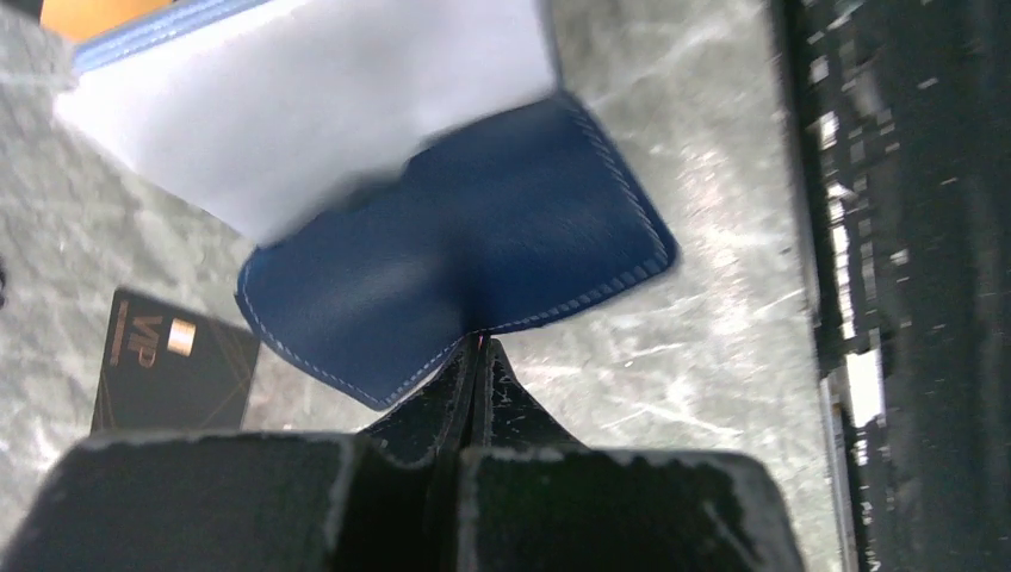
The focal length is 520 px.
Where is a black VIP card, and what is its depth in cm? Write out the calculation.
Location: (180, 356)
Endpoints: (104, 359), (250, 384)
Size in the image = √((250 − 104)² + (384 − 359)²) = 148 px
Physical size ≈ 5.4 cm
Distance = focal length × physical size / size in the image = 520 × 5.4 / 148 = 19.0 cm
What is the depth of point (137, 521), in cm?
3.1
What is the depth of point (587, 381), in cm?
18.6
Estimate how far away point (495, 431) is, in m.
0.08
